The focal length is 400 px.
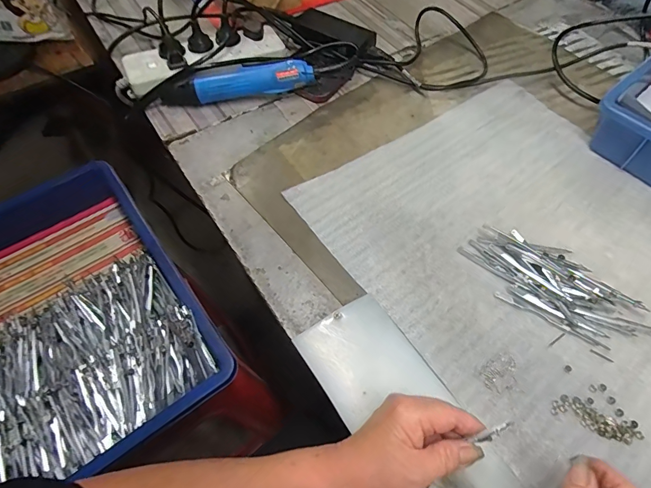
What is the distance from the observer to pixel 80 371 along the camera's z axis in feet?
1.59

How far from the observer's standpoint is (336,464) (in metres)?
0.28

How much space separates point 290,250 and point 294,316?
0.260ft

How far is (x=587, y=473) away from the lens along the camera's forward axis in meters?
0.26

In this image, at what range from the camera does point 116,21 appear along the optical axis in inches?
25.11

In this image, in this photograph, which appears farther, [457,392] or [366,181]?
[366,181]

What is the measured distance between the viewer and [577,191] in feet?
1.55

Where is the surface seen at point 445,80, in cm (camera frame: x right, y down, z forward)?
(18.3, -24.9, 58.7)

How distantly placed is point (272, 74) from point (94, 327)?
0.41m

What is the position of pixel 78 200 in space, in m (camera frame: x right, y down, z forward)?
(-0.382, -0.068, 0.662)

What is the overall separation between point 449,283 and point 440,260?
0.03 m

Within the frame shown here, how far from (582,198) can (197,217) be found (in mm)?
1054

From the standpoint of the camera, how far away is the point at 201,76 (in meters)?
0.56

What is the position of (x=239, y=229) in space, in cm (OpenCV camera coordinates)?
(-9.7, -1.6, 47.1)

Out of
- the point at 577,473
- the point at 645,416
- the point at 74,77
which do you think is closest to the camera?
the point at 577,473

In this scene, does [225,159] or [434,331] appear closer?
[434,331]

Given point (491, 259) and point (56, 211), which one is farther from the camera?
point (56, 211)

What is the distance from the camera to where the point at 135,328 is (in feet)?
1.72

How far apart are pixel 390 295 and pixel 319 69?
0.34 meters

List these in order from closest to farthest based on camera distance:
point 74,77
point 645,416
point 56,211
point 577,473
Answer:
point 577,473 < point 645,416 < point 56,211 < point 74,77

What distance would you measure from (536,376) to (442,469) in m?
0.16

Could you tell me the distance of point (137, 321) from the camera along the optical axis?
528 millimetres

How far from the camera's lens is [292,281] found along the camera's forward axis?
43.4 centimetres
